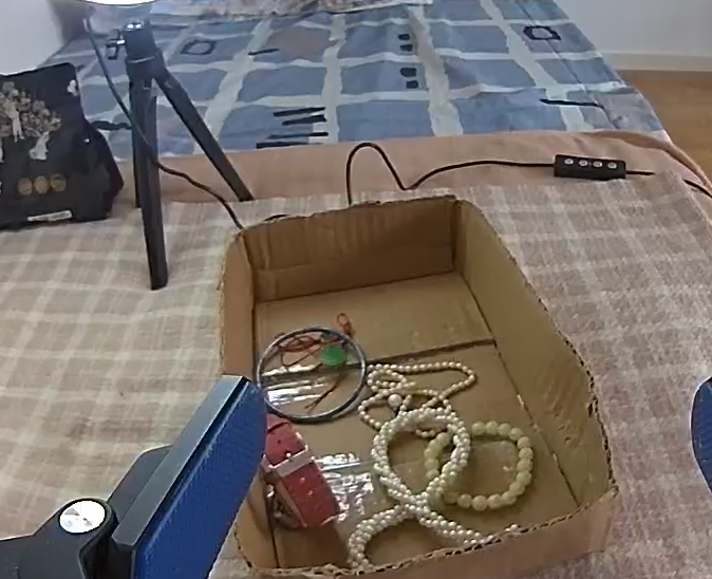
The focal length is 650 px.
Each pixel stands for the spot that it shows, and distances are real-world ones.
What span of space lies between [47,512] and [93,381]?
106mm

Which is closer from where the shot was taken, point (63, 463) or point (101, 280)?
point (63, 463)

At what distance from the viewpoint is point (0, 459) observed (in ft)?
1.199

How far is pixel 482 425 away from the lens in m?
0.353

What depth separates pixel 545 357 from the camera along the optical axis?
345mm

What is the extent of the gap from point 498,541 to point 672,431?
0.518 ft

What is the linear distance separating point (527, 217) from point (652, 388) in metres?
0.207

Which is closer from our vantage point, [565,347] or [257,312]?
[565,347]

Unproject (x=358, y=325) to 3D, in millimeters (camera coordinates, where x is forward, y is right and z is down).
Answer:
(434, 1, 24)

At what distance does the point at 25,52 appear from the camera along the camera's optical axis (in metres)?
1.041

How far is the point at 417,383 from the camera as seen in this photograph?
1.290 ft

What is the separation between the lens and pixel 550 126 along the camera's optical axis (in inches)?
27.31

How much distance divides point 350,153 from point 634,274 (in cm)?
30.9

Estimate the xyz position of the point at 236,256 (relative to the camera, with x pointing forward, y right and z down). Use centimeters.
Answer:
(42.8, -8.0, -2.1)

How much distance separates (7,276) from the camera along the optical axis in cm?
52.1

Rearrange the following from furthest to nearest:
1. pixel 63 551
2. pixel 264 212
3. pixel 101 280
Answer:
pixel 264 212, pixel 101 280, pixel 63 551

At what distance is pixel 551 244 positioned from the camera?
1.618 feet

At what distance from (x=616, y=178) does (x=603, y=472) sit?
36.9 cm

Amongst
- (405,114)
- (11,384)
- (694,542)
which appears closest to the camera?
(694,542)

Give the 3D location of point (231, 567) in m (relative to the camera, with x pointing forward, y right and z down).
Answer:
(0.306, -0.067, 0.141)

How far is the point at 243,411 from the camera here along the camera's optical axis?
0.113m

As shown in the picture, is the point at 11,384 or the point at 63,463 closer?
the point at 63,463

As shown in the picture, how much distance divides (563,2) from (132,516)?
1747 millimetres
